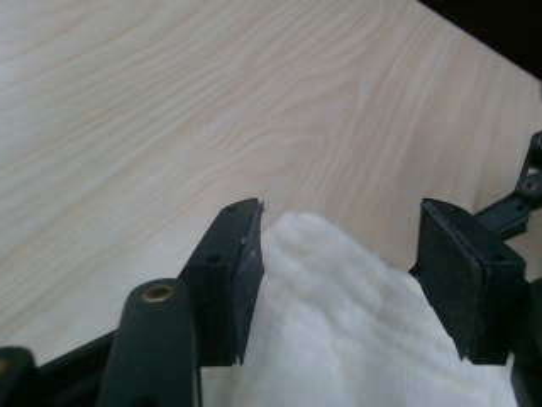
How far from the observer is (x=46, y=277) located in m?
0.131

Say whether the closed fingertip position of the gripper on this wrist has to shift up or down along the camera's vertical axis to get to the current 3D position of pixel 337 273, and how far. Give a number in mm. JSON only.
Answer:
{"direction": "down", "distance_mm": 24}

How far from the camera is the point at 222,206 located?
16.5 centimetres

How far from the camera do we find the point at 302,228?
170 millimetres

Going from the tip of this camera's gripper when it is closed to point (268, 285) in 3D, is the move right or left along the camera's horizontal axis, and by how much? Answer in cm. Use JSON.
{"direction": "left", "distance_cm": 2.1}

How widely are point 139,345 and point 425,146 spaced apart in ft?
0.718

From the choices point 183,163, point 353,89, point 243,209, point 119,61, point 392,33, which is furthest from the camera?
point 392,33

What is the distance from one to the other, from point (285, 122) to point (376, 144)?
58 mm

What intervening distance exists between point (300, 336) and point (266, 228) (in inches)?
1.91

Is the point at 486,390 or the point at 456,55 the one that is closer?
the point at 486,390

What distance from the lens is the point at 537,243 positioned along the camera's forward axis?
0.212 metres

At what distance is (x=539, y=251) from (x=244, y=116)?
0.192 m

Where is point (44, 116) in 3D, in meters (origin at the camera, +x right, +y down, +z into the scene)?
(-0.096, -0.037, 0.166)

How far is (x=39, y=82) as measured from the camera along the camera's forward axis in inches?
6.89

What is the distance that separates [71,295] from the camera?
0.426 feet

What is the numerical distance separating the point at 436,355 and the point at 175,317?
12.7cm

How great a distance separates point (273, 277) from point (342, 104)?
129mm

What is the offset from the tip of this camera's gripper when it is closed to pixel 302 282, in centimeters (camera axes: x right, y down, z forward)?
(-0.7, 2.6, 4.3)

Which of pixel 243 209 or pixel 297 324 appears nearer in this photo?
pixel 243 209

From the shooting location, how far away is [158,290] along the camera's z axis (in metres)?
0.071

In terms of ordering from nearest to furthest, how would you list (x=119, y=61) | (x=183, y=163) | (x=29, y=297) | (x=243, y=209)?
(x=243, y=209)
(x=29, y=297)
(x=183, y=163)
(x=119, y=61)

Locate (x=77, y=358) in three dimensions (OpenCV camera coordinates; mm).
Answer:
(-33, 26, 65)

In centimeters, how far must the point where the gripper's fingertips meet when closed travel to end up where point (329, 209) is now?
6.9

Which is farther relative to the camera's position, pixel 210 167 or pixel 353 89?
pixel 353 89

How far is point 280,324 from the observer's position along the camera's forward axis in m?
0.143

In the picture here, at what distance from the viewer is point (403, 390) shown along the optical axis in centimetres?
13.9

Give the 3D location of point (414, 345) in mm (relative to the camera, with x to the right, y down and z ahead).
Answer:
(60, 60, 150)
